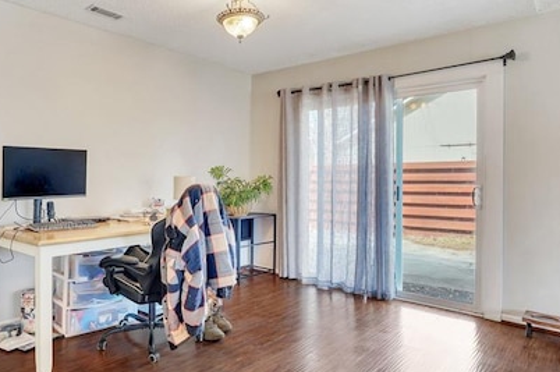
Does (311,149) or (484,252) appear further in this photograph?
(311,149)

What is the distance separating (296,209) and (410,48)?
79.9 inches

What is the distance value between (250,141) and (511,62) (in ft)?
9.30

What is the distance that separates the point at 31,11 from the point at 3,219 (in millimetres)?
1650

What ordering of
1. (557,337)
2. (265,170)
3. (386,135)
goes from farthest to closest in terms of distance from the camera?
(265,170), (386,135), (557,337)

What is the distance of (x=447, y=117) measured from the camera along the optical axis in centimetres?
406

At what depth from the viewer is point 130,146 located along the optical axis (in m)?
3.73

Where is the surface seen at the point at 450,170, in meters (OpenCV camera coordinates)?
(1.54, -0.14, 4.02)

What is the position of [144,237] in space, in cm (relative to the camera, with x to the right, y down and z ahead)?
(-98, 37, 282)

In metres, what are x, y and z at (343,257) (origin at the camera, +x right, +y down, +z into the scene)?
(0.64, 0.75, 4.45)

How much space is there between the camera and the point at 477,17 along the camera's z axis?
11.8ft

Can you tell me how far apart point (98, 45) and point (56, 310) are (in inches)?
89.8

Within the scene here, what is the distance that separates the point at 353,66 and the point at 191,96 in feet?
5.83

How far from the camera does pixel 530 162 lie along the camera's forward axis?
3584mm

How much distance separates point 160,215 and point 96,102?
116 centimetres

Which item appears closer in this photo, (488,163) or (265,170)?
(488,163)

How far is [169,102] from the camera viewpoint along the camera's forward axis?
13.6ft

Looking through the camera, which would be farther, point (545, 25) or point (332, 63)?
point (332, 63)

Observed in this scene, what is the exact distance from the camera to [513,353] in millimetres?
3035

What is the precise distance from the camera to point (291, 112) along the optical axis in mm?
4798

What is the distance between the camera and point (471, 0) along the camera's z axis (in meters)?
3.25

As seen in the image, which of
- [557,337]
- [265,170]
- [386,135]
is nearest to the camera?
[557,337]

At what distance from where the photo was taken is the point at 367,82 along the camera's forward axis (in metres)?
4.31
